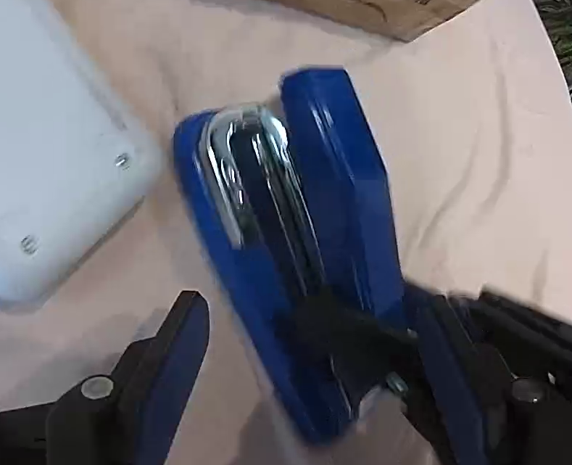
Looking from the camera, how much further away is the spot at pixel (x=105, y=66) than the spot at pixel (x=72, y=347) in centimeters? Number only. 2.3
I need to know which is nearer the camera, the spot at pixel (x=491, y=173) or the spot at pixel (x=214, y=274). spot at pixel (x=214, y=274)
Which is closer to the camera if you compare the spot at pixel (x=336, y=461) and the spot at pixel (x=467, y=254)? spot at pixel (x=336, y=461)
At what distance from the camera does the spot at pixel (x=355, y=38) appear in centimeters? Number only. 25.6
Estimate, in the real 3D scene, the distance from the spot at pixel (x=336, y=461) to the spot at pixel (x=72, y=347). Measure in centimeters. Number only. 12.4
